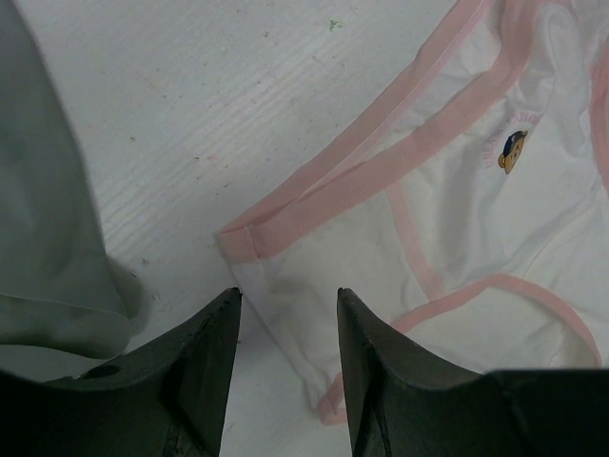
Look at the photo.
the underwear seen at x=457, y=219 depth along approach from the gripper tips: 6cm.
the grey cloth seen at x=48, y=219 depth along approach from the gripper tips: 2cm.
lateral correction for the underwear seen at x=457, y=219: Right: 9cm.
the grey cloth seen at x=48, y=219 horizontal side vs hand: Left.
